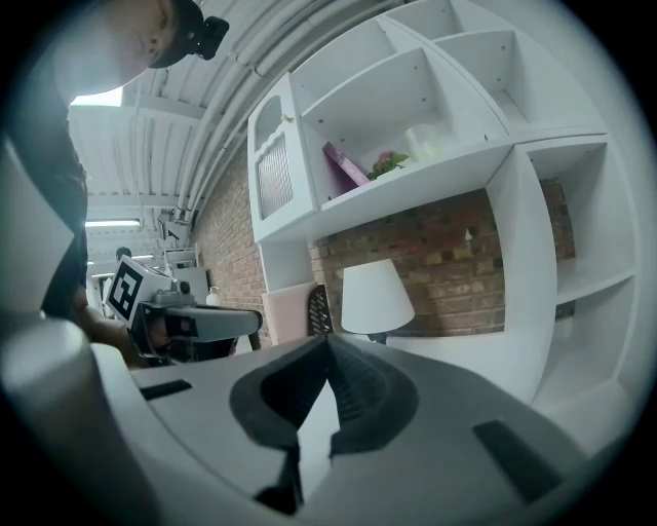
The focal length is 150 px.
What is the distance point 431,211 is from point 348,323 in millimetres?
444

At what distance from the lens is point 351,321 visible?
0.385 m

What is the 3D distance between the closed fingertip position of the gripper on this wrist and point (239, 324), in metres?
0.081

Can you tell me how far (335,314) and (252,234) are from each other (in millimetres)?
880

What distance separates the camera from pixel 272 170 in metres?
0.437

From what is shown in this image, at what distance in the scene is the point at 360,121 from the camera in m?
0.397

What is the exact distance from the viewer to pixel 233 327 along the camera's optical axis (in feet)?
0.410

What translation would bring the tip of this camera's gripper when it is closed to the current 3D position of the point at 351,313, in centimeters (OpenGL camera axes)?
(6.6, -8.3, -28.4)

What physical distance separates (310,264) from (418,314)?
18.91 inches

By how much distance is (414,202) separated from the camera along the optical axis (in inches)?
15.34

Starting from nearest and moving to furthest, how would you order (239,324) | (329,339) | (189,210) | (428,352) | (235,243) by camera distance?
(329,339), (239,324), (428,352), (235,243), (189,210)

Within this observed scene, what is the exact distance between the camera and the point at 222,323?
0.121 meters

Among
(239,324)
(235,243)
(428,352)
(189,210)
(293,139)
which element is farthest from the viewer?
(189,210)

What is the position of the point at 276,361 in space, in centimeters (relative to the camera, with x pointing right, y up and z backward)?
(-2.6, -4.9, -6.7)

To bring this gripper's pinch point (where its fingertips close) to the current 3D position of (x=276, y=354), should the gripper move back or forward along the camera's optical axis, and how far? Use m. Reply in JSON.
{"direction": "back", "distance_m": 0.033}

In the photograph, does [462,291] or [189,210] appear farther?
[189,210]

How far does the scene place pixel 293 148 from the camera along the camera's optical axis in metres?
0.357

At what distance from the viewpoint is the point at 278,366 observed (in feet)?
0.207

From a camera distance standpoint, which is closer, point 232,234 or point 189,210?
point 232,234

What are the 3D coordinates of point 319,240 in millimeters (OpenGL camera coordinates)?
(-44, 101, -739)

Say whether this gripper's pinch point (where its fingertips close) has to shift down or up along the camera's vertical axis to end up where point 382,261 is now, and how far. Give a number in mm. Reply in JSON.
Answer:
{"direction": "up", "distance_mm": 54}

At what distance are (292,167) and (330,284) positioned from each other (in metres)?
0.513

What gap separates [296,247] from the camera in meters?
0.638

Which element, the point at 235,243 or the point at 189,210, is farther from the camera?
the point at 189,210

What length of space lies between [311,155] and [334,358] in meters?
0.442

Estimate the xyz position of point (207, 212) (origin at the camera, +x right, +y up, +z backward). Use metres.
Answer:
(-1.882, 0.773, -1.994)

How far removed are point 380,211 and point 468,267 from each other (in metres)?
0.340
